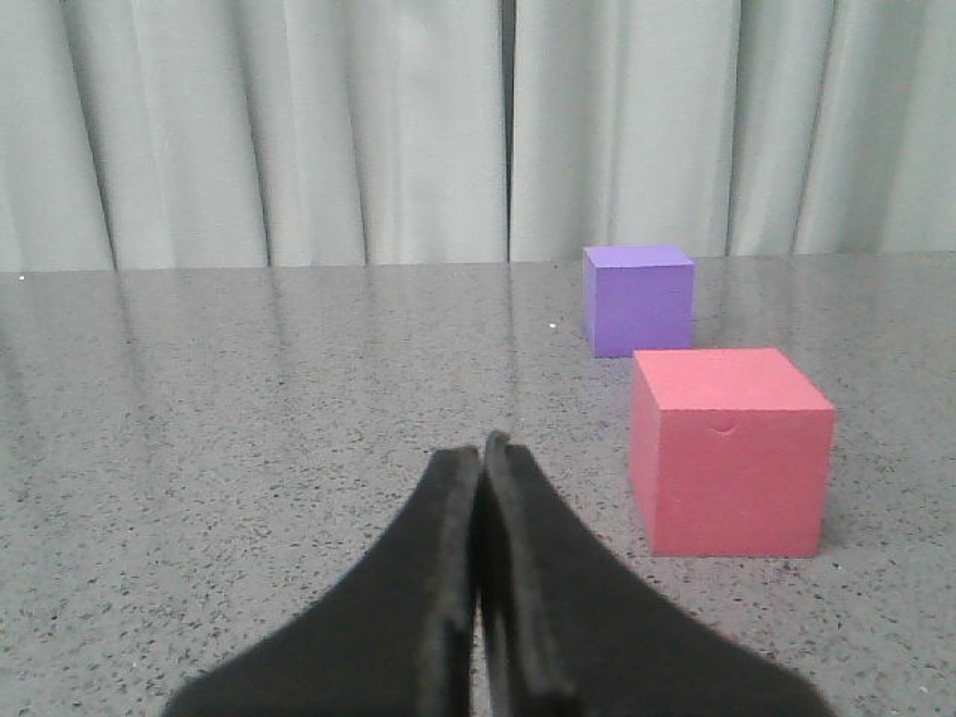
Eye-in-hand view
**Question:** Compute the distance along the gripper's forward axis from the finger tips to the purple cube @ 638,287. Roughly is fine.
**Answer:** About 13 inches, forward only.

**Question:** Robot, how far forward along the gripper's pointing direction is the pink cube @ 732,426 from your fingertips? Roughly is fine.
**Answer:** Estimated 5 inches.

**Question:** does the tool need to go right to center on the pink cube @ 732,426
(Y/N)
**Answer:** Y

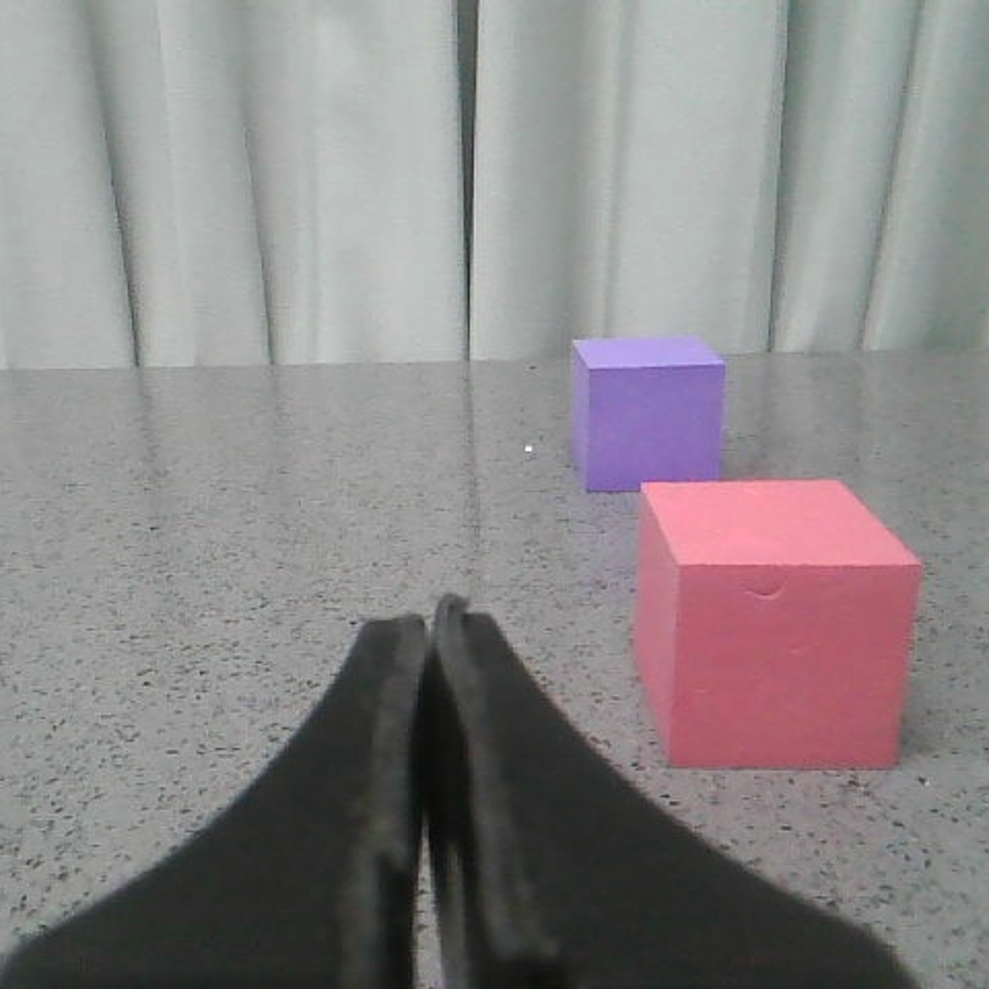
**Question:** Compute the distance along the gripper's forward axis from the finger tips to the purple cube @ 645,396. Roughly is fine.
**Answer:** About 13 inches, forward only.

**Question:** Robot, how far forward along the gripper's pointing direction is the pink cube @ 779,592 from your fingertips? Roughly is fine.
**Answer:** Estimated 5 inches.

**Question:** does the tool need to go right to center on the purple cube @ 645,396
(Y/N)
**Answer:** Y

